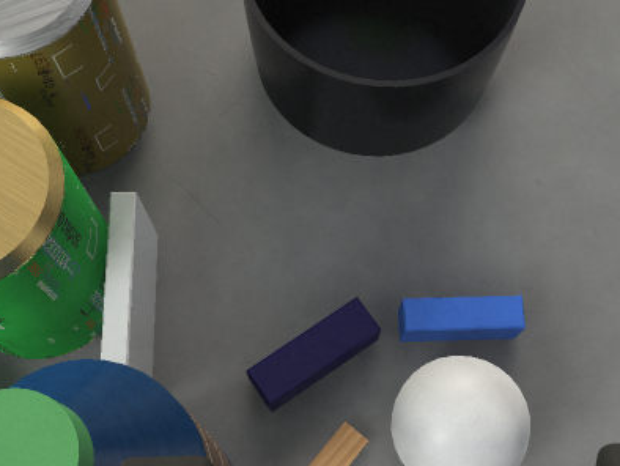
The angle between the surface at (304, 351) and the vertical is 90°.
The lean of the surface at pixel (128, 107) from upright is 0°.
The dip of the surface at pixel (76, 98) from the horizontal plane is 90°.
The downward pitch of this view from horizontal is 69°.
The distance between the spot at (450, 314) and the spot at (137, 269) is 135 millimeters.
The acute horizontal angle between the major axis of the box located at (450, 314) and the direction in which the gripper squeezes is 1°.
